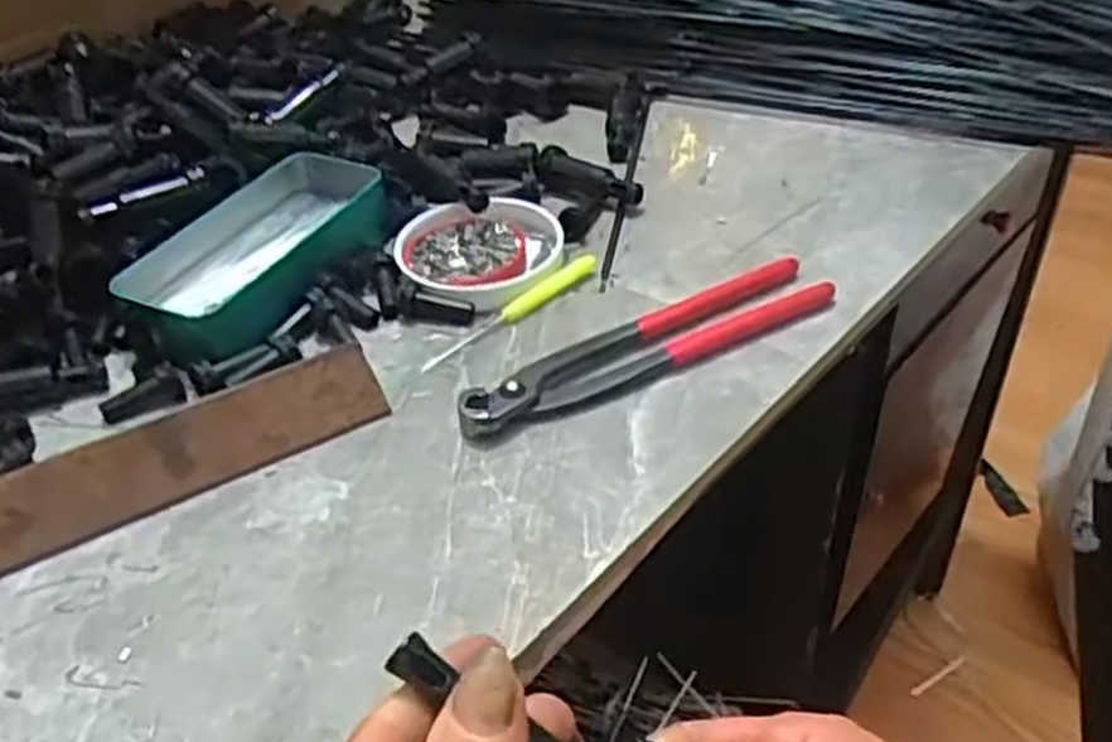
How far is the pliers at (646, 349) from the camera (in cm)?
48.4
